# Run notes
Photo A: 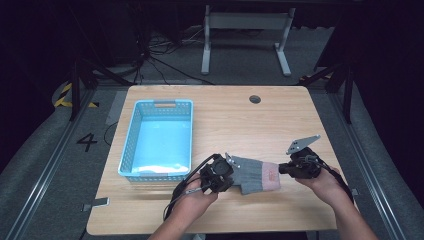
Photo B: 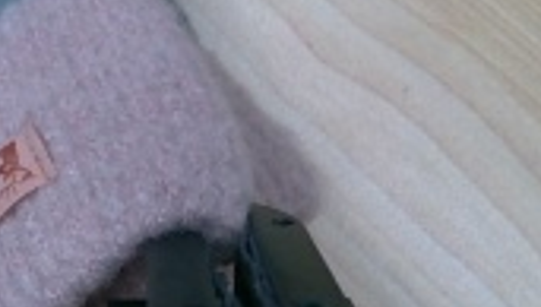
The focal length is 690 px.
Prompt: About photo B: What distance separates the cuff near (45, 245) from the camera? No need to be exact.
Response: around 12 centimeters

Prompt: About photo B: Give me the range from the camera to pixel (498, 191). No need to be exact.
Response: around 18 centimeters

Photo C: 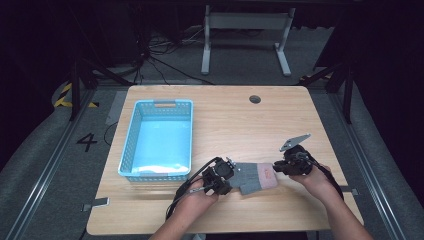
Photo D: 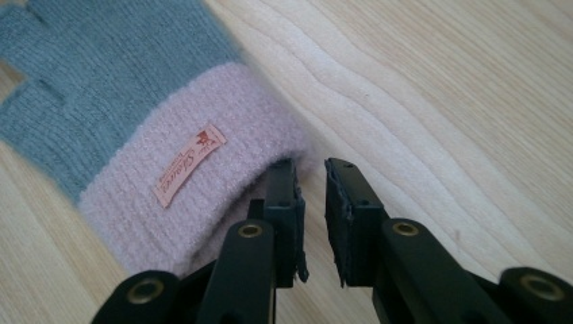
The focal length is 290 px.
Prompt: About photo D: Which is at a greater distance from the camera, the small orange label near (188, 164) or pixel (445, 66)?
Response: pixel (445, 66)

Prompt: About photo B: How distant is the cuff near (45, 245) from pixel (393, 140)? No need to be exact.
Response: around 10 centimeters

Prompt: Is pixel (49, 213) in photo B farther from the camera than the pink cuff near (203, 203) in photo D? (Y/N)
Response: Y

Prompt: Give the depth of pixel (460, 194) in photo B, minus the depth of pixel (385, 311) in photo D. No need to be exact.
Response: 11 centimeters

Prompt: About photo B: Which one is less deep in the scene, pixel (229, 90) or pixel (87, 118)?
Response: pixel (87, 118)

